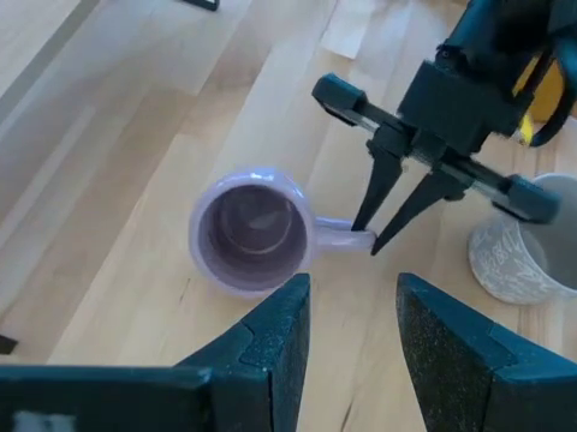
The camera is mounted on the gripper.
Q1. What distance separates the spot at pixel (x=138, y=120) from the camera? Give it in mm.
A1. 405

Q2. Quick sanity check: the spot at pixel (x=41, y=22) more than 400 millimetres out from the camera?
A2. no

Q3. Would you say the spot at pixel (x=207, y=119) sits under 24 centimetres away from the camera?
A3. no

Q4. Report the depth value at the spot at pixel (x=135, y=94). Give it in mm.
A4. 416

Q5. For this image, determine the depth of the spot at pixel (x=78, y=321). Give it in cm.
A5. 33.0

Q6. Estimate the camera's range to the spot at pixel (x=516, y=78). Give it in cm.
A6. 23.8

